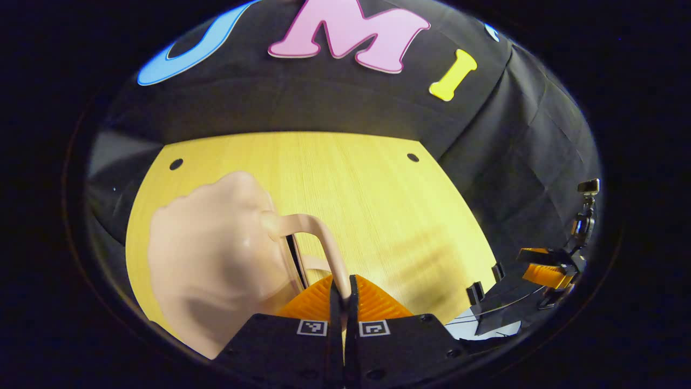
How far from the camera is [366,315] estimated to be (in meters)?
0.08

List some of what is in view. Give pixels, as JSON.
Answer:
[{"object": "yellow table", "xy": [377, 189]}, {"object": "small pink suitcase", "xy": [216, 259]}]

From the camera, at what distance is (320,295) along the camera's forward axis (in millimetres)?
102

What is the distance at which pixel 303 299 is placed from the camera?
94 millimetres

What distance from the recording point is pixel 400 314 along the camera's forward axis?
0.07 m
